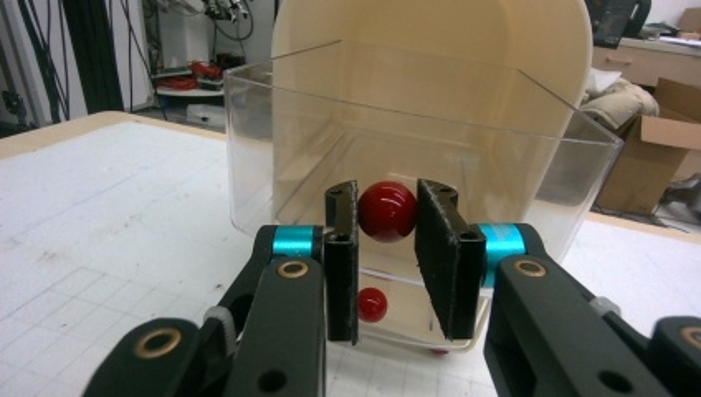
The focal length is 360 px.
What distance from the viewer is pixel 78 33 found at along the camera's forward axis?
3.528 feet

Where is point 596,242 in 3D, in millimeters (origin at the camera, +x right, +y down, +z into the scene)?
(257, 46, 373)

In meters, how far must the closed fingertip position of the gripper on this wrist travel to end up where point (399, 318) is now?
0.118

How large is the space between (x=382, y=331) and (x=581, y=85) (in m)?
0.157

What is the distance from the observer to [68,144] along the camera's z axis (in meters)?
0.429

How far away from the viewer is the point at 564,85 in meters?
0.156

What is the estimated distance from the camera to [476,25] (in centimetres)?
26.1

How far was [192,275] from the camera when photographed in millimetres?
261

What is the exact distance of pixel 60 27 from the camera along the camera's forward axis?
3.340ft

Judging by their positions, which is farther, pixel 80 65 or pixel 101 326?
pixel 80 65

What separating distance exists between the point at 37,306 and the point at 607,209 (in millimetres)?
2230

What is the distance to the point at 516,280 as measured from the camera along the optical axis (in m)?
0.062

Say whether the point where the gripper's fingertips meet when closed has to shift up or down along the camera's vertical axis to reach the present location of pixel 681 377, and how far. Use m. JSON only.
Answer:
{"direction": "down", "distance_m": 0.019}

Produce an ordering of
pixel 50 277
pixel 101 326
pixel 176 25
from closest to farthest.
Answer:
pixel 101 326
pixel 50 277
pixel 176 25

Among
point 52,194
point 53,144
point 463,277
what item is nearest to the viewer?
point 463,277

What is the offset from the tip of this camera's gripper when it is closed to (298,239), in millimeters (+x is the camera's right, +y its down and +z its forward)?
(-20, 2, -33)

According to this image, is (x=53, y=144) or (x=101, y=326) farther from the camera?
(x=53, y=144)

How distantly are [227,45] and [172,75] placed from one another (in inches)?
24.58

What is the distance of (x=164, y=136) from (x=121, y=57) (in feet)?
3.125

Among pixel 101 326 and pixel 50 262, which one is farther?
pixel 50 262

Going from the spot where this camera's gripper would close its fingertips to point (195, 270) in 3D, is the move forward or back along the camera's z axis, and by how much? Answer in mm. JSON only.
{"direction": "forward", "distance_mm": 153}

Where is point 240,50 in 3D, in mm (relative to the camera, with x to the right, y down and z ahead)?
(-952, -1283, 3116)

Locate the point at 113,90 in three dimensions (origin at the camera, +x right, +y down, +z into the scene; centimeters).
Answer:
(-77.1, -35.1, 116.2)

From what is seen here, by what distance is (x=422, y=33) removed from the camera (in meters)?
0.272

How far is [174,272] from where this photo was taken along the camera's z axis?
261 millimetres

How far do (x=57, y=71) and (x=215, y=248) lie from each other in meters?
1.069

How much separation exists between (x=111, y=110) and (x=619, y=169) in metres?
2.176
